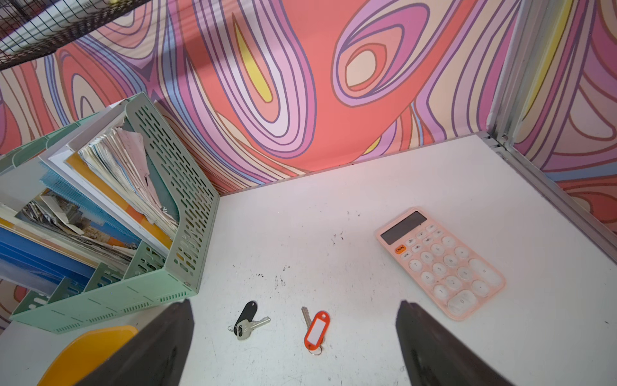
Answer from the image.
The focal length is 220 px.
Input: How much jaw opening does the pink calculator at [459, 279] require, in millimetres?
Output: ~89 millimetres
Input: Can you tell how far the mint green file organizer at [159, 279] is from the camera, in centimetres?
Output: ~36.6 centimetres
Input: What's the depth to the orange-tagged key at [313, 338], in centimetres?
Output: ~29.5 centimetres
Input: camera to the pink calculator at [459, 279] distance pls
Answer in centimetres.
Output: ~28.1 centimetres
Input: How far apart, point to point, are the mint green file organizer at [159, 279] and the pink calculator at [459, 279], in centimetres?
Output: ~45.5 centimetres
